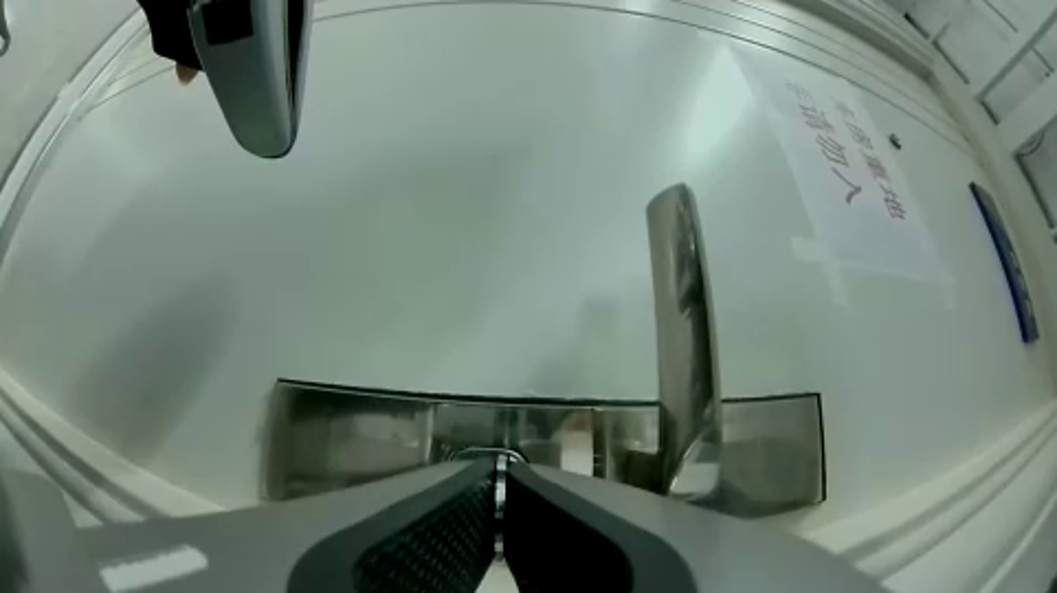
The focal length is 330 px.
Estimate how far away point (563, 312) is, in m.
0.184
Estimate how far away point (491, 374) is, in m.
0.171
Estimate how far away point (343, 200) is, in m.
0.209
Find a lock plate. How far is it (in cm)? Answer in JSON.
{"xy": [357, 427], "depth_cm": 15.5}
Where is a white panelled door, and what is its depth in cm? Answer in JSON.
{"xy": [480, 163], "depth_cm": 22.0}
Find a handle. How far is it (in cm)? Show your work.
Position in the image: (680, 295)
Edge pixels: (656, 337), (714, 335)
Size in the image = sqrt((714 - 656)**2 + (337 - 335)**2) = 58 px
Real size ~ 2.1 cm
Distance = focal length * real size / size in the image = 330 * 2.1 / 58 = 11.9 cm
